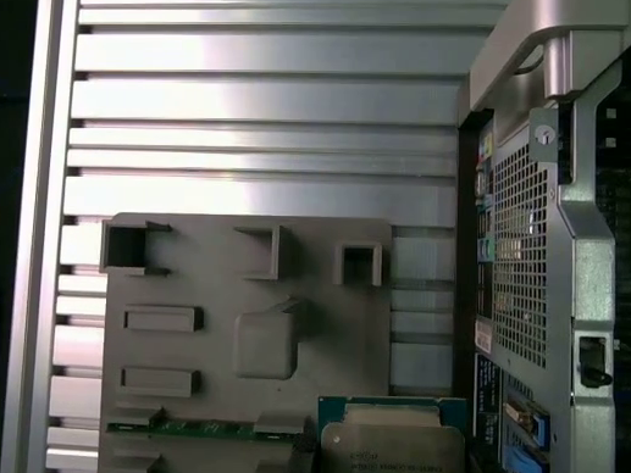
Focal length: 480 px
Question: Please report the distance between the lens and the green memory stick near (205,428). Measure in inches.
Answer: 13.6

Question: Q: distance between the cpu near (394,461) and point (38,287) in inches?
Answer: 14.2

Question: Find the distance between the cpu near (394,461) and the camera. Measure in inches.
Answer: 4.8

Question: depth of point (574,399)
Measure in inches.
Answer: 7.4

Question: Depth estimate for point (9,217), please. Measure in inches.
Answer: 49.4

Question: Based on this photo, what's the distance between the green memory stick near (205,428) and point (574,399) in inches?
Answer: 9.9

